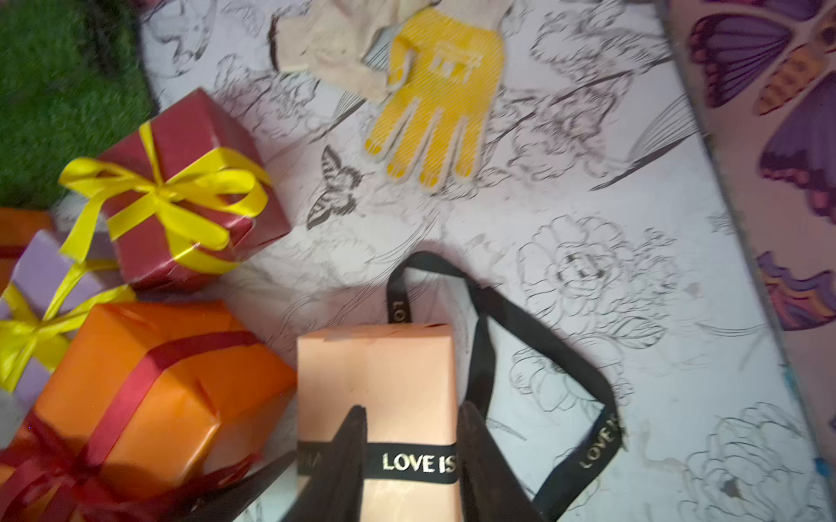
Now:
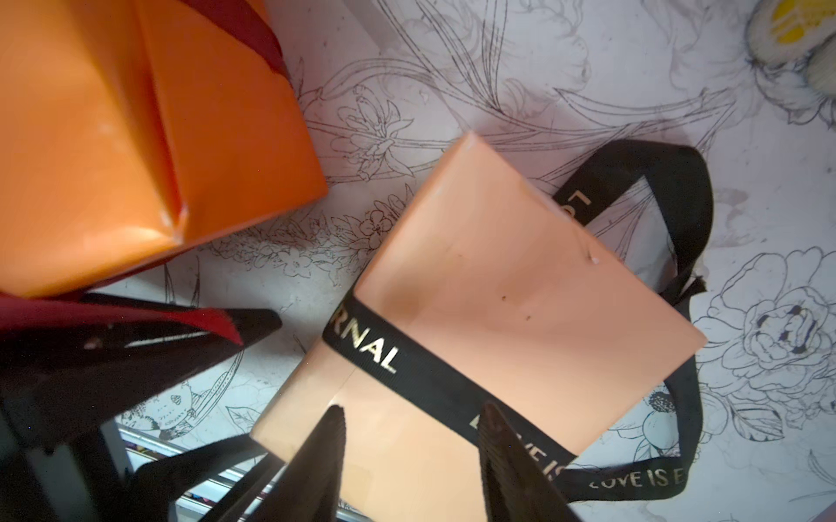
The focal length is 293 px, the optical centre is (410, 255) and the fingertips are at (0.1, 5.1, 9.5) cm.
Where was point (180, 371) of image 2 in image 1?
[235, 510]
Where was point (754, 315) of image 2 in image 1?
[552, 277]
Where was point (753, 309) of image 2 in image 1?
[548, 275]
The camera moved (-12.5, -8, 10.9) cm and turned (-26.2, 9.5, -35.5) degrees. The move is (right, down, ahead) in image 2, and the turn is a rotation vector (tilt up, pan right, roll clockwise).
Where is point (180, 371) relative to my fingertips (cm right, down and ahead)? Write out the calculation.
Same point in image 1: (235, 510)
Lens distortion: small, but non-square pixels can throw off triangulation
Depth ≈ 10.5 cm
Right of the camera ≈ -8.2 cm
Down from the camera ≈ 3.9 cm
Offset = (right, down, depth) − fingertips = (-8.2, 3.9, 10.5) − (0.1, 5.1, 9.5) = (-8.3, -1.2, 1.0) cm
Would closing now pinch that exact spot? no
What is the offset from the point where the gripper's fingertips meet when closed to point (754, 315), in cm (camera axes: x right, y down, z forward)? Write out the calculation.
Same point in image 1: (552, 277)
Lens distortion: small
Without the rotation = (552, 277) rotated by (26.2, -9.5, 35.5) degrees = (502, 212)
Parallax in x = 502 − 754 = -252 px
Pixels from centre = 502 − 410 = 92 px
Depth = (focal length × move right − pixels from centre × move ahead) / parallax = (293 × (-12.5) − 92 × 10.9) / (-252) = (-3662.5 − 1002.8) / (-252) = -4665.3 / (-252) = 18.5 cm
Right of the camera ≈ 21.8 cm
Down from the camera ≈ 3.5 cm
Offset = (right, down, depth) − fingertips = (21.8, 3.5, 18.5) − (0.1, 5.1, 9.5) = (21.7, -1.6, 9.0) cm
Would closing now pinch that exact spot? no
